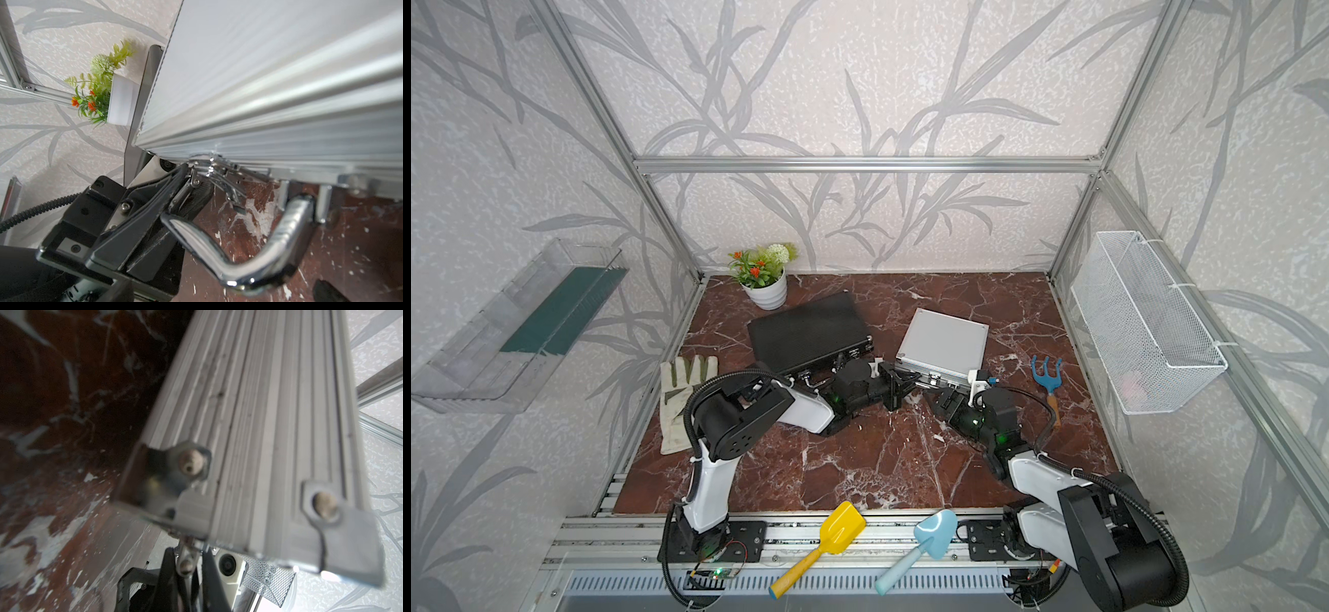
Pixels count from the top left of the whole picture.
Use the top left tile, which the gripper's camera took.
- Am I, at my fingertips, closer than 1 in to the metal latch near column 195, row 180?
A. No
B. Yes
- A
